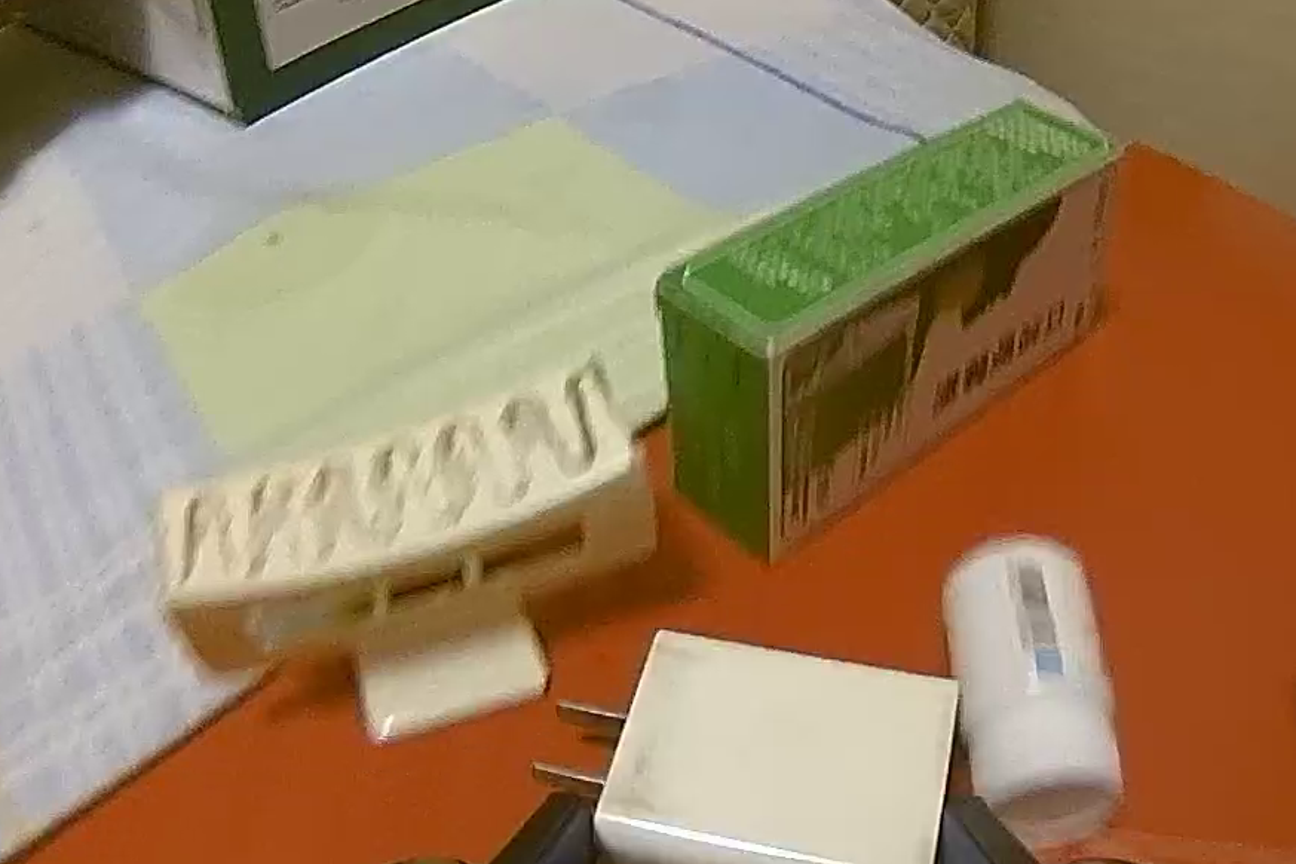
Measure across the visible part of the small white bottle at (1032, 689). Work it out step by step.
Physical span ≈ 5.4 cm
Edges: (1007, 538), (1059, 842)
Span in the image = √((1059 - 1007)² + (842 - 538)²) = 308 px
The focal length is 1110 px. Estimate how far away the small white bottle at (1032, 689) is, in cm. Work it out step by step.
Depth = focal length · physical span / span in the image = 1110 · 5.4 / 308 = 19.5 cm
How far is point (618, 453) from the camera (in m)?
0.179
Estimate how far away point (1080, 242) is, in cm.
24.2
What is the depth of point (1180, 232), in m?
0.314
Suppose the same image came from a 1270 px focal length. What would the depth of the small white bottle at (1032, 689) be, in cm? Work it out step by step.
Depth = focal length · physical span / span in the image = 1270 · 5.4 / 308 = 22.3 cm
